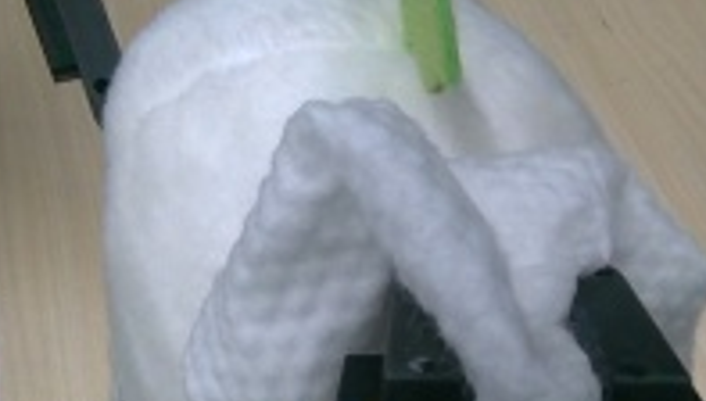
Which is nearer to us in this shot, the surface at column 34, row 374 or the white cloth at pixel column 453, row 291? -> white cloth at pixel column 453, row 291
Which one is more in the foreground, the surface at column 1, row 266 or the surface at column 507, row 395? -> surface at column 507, row 395
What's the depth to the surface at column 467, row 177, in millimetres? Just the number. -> 90
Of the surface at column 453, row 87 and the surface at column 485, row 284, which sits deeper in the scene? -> surface at column 453, row 87
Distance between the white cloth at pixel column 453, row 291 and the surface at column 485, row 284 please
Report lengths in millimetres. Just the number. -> 3
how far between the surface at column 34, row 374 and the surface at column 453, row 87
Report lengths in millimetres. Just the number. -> 267
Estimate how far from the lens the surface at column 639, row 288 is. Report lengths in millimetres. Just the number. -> 98
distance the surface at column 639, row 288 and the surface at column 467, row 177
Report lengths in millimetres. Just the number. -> 29
